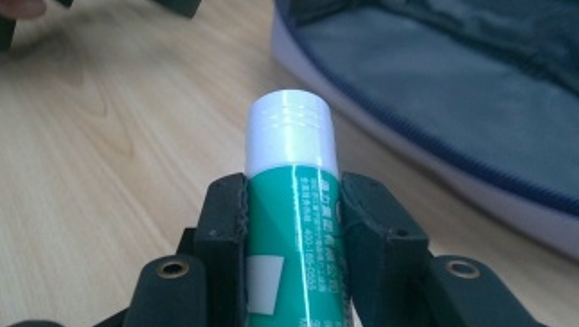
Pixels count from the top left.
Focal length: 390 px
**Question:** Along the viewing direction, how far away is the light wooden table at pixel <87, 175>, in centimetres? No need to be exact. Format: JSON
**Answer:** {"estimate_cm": 19}

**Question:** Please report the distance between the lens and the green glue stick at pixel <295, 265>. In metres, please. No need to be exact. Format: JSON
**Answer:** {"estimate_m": 0.08}

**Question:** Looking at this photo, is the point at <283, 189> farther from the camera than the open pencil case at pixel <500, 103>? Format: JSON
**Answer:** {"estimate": false}

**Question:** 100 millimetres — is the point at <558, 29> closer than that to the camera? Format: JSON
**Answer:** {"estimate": false}

